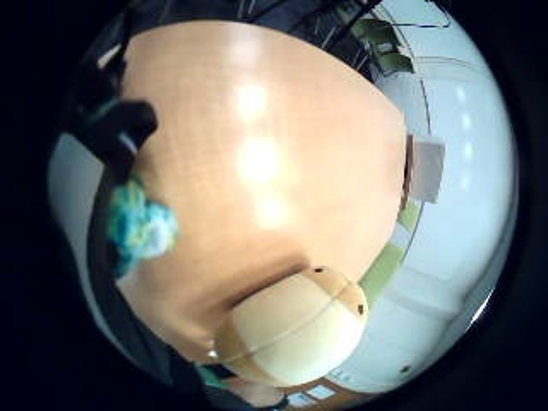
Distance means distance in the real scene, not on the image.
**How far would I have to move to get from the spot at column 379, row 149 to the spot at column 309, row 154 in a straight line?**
0.118 m

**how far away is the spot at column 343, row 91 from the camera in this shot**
0.071 m

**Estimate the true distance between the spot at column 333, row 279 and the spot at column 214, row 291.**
0.077 m

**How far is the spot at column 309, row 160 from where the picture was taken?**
0.070 m

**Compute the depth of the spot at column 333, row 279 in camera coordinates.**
0.073 m

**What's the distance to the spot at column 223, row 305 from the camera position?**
0.070 m

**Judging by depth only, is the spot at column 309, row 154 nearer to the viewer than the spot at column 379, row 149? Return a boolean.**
true

